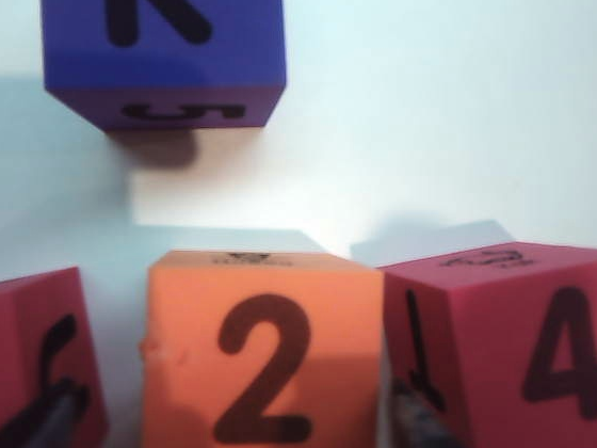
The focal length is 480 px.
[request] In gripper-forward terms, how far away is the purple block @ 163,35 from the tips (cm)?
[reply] About 4.1 cm
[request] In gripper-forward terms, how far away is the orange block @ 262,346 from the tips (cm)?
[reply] About 1.1 cm
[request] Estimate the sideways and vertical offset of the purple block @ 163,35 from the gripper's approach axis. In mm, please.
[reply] Left: 15 mm and up: 61 mm
